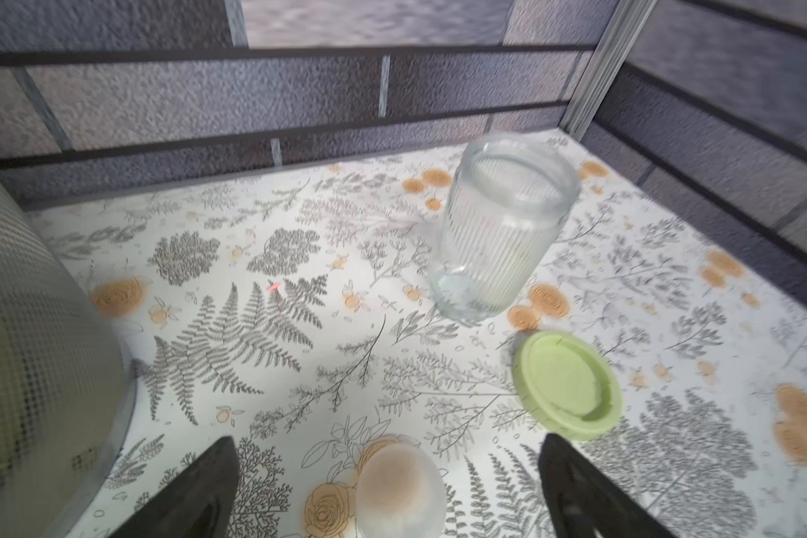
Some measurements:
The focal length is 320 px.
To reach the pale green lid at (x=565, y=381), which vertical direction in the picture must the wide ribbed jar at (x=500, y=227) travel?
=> down
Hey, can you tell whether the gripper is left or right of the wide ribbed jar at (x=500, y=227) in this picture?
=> left
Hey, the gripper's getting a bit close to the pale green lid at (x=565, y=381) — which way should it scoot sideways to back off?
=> left
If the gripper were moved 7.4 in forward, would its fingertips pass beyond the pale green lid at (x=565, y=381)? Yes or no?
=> Yes.
